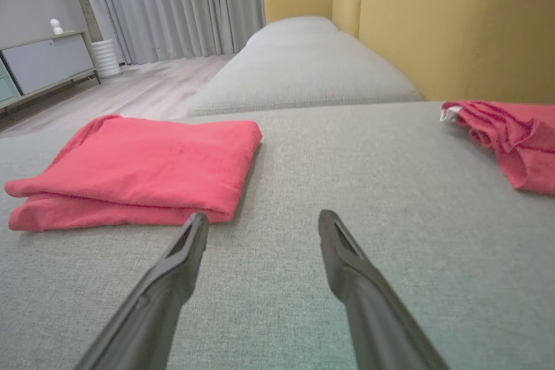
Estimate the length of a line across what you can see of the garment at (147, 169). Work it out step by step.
Actual span: about 19.3 cm
Edge pixels: (40, 174), (251, 165)
Span in pixels = sqrt((251 - 40)^2 + (174 - 165)^2) = 211 px
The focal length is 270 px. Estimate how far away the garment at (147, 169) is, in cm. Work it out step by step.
Distance = focal length * actual span / span in pixels = 270 * 19.3 / 211 = 24.7 cm
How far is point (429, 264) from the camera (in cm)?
17.4
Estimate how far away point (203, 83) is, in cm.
228.7
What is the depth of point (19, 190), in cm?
24.1
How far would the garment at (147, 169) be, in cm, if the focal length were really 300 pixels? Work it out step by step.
Distance = focal length * actual span / span in pixels = 300 * 19.3 / 211 = 27.4 cm
